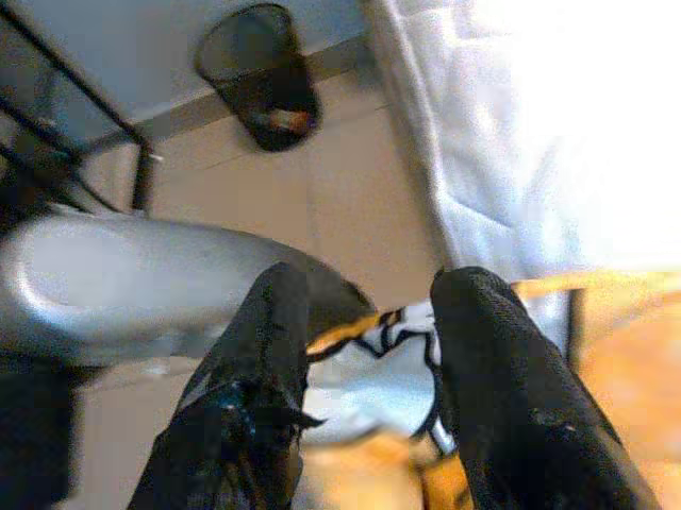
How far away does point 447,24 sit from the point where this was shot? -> about 299 mm
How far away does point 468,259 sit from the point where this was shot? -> about 259 mm
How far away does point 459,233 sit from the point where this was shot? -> about 270 mm
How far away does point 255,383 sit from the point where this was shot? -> about 64 mm
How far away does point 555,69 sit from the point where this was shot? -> about 231 mm
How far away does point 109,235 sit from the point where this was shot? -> about 284 mm
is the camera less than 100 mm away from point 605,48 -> no
